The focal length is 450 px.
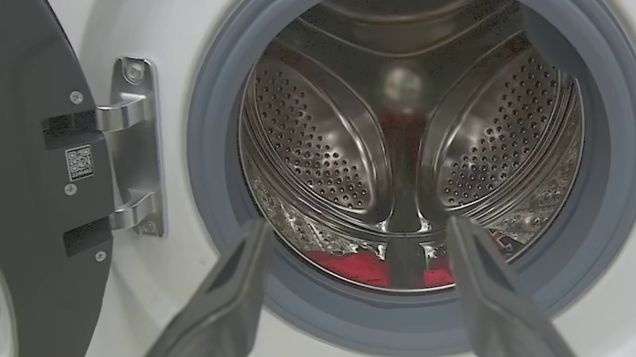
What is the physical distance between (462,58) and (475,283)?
0.636 metres

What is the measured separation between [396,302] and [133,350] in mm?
249

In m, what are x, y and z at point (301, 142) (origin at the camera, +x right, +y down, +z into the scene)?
(-0.026, -0.058, 0.758)

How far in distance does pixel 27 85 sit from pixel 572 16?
1.043 feet

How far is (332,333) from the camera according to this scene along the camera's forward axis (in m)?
0.401

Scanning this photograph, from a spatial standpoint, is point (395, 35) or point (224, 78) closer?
point (224, 78)

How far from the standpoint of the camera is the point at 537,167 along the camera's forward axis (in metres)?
0.691

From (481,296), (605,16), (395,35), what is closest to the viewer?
(481,296)

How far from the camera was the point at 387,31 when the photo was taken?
25.63 inches

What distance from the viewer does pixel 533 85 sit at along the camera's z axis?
667 millimetres

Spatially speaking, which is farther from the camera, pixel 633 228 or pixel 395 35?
pixel 395 35

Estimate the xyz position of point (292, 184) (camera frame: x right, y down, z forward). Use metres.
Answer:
(-0.043, 0.012, 0.786)

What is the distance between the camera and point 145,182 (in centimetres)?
36.8

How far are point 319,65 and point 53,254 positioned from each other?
47.8 centimetres

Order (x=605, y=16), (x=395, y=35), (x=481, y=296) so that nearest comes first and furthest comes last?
1. (x=481, y=296)
2. (x=605, y=16)
3. (x=395, y=35)

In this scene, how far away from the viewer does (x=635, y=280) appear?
0.332 metres

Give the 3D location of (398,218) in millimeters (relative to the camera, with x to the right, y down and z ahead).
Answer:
(140, 71, 780)

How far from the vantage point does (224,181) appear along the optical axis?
0.362 m

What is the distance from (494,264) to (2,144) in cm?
26.8

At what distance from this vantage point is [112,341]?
1.375ft

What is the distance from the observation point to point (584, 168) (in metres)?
0.347

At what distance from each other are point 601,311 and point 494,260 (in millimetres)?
344
